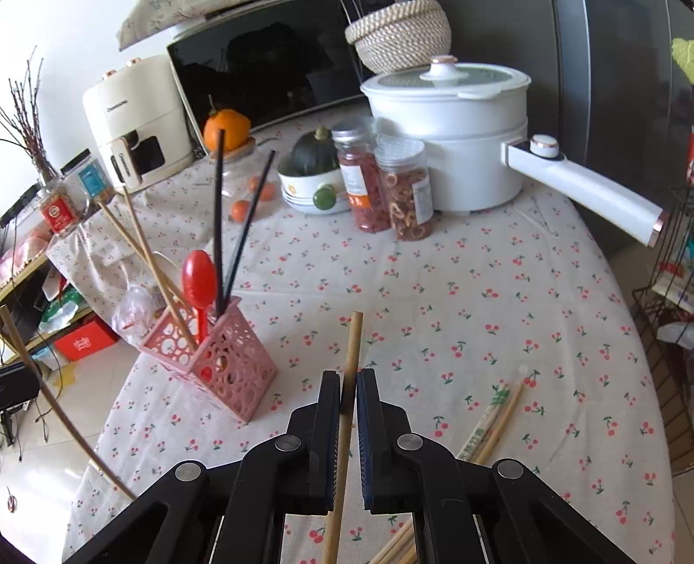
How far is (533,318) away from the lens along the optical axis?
283 mm

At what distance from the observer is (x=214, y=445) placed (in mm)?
263

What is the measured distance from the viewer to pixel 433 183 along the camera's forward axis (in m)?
0.38

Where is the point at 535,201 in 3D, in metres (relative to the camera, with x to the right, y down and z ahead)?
(0.276, -0.134, 0.405)

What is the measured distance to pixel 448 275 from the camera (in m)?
0.35

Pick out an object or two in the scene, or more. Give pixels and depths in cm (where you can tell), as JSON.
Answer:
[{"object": "red spoon", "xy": [198, 280], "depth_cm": 18.1}, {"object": "long handle", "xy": [589, 185], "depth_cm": 24.8}, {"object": "single wooden chopstick", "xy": [351, 352]}, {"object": "pink perforated utensil basket", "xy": [226, 360], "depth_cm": 24.7}]

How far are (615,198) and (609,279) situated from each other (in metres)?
0.11

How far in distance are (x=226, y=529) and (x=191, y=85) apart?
2.159 feet

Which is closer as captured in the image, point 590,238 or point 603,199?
point 603,199

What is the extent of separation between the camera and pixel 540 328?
27.3 cm

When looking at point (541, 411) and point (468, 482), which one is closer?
point (468, 482)

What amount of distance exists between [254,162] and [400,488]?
53.6 centimetres

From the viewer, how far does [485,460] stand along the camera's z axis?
205mm

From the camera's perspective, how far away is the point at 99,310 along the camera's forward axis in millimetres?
710

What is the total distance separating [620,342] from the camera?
0.751 ft

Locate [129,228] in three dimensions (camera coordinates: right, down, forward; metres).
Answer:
(-0.518, -0.149, 0.619)

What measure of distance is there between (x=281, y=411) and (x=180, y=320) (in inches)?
4.87

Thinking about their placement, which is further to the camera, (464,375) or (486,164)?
(486,164)
